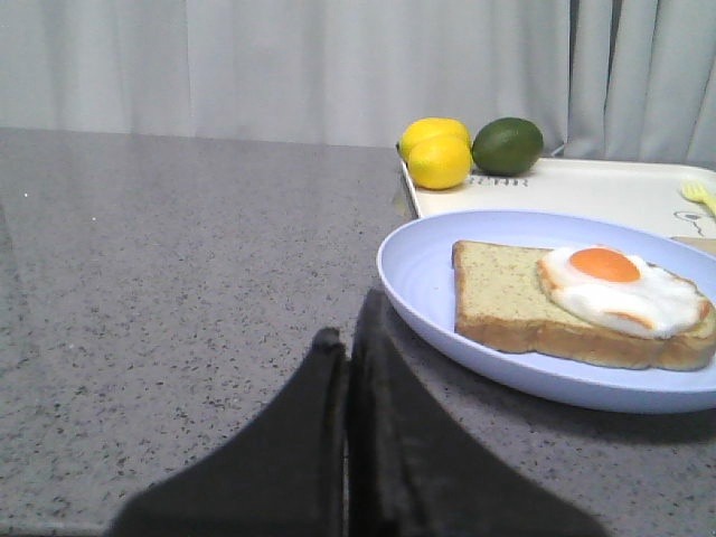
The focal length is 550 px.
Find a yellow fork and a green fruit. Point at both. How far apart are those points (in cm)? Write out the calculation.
Yellow fork: at (695, 190), depth: about 60.0 cm
Green fruit: at (508, 144), depth: about 61.5 cm
Difference in the image plane: about 20.5 cm
Depth difference = 61.5 - 60.0 = 1.5 cm
Straight-line distance = sqrt(difference in the image plane^2 + depth difference^2) = sqrt(20.5^2 + 1.5^2) = 20.6 cm
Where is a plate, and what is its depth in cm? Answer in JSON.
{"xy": [414, 254], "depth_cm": 37.8}
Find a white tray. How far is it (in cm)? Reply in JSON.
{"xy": [634, 195], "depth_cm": 60.7}
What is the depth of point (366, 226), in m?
0.474
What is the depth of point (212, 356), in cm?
28.2
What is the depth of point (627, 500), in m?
0.209
